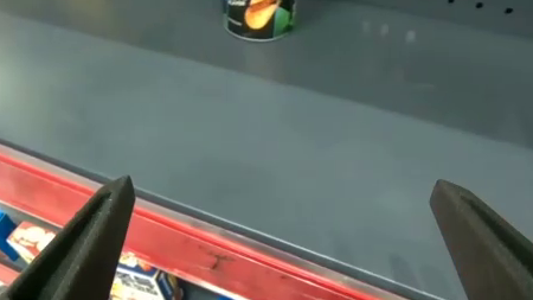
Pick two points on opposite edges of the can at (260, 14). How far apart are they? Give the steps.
Actual size ≈ 7.0 cm
Edge pixels: (224, 14), (294, 14)
Apparent size = 294 − 224 = 70 px
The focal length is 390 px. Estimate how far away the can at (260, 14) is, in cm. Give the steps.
Distance from the camera = focal length × actual size / apparent size = 390 × 7.0 / 70 = 39.0 cm
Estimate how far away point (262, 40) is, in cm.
38.9
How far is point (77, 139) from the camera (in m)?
0.296
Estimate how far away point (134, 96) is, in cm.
32.9
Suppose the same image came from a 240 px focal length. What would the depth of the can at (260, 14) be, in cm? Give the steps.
Distance from the camera = focal length × actual size / apparent size = 240 × 7.0 / 70 = 24.0 cm
